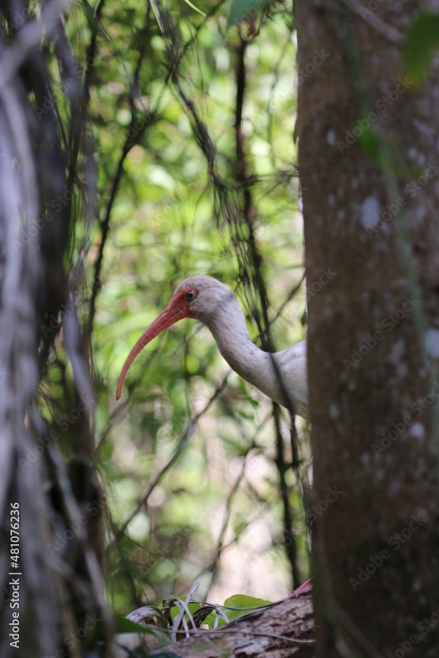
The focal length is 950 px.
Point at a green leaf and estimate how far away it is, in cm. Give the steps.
Position in the image: (237, 608)
Endpoints: (204, 621), (270, 601)
Size in the image = sqrt((270 - 204)^2 + (621 - 601)^2) = 69 px
True size: about 7.6 cm
Distance from the camera = focal length * true size / size in the image = 950 * 7.6 / 69 = 104.6 cm
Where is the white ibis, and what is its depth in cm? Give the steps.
Position in the image: (232, 341)
Endpoints: (168, 304), (307, 386)
Size in the image = sqrt((307 - 168)^2 + (386 - 304)^2) = 161 px
True size: about 20.0 cm
Distance from the camera = focal length * true size / size in the image = 950 * 20.0 / 161 = 118.0 cm
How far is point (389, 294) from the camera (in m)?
0.73
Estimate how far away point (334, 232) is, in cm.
75.1
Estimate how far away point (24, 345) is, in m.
0.66
